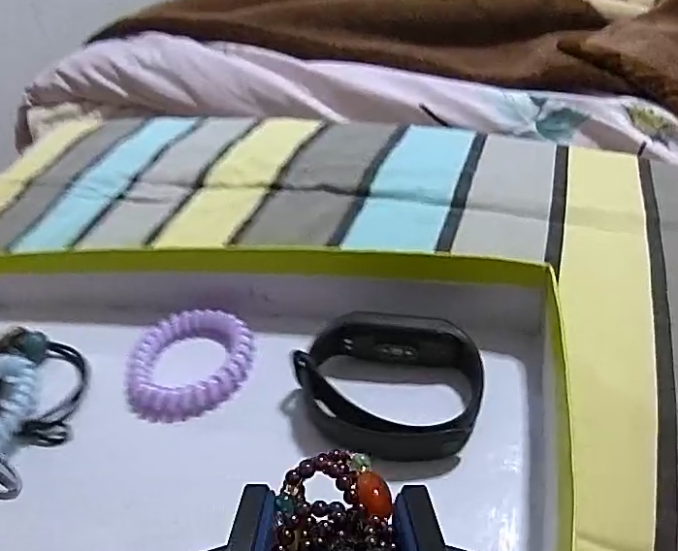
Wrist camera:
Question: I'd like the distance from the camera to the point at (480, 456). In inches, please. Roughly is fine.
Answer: approx. 7 inches

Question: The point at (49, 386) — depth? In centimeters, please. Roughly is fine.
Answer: approx. 23 centimeters

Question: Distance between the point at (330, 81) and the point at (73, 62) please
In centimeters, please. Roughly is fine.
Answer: approx. 37 centimeters

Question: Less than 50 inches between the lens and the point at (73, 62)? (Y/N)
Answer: Y

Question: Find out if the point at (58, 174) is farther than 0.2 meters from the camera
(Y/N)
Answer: Y

